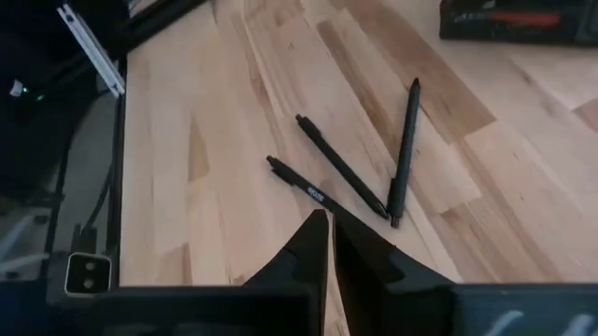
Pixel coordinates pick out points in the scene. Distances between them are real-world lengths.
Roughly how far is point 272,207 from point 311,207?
40mm

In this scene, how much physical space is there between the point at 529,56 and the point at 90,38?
0.59 metres

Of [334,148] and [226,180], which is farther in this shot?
[226,180]

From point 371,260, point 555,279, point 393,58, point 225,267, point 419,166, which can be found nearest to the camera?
point 371,260

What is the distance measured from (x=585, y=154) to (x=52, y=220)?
7.701 ft

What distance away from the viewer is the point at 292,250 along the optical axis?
73 millimetres

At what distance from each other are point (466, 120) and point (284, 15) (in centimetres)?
28.8

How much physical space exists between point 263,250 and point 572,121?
263mm

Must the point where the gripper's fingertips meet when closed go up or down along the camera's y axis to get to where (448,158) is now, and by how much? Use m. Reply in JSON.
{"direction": "up", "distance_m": 0.026}

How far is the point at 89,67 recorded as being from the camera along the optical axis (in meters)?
0.56

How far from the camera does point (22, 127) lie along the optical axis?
602 mm

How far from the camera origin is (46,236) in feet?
5.73

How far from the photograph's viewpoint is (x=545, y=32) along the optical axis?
0.25 meters

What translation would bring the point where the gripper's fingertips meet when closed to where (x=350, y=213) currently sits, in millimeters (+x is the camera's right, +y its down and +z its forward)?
(26, 18, 133)

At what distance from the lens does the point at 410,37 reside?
1.032ft

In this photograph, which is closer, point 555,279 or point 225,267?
point 555,279

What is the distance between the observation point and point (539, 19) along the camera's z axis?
0.24 m

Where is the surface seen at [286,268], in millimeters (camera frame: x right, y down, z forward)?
(-4, 21, 64)

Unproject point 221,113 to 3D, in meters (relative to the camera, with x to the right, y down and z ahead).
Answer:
(-0.103, -0.068, 0.377)

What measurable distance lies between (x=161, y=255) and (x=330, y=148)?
0.21m

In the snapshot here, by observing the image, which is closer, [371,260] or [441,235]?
[371,260]

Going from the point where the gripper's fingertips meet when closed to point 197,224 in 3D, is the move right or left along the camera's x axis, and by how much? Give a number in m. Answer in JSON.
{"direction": "left", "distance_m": 0.122}

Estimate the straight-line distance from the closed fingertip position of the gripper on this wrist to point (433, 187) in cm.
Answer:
15.9

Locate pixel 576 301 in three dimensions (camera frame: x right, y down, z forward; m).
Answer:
(0.032, 0.016, 0.035)

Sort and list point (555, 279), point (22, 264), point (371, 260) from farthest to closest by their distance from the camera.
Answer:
point (22, 264), point (555, 279), point (371, 260)

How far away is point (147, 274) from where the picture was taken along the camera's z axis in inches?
12.25

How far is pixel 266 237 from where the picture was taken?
27.7cm
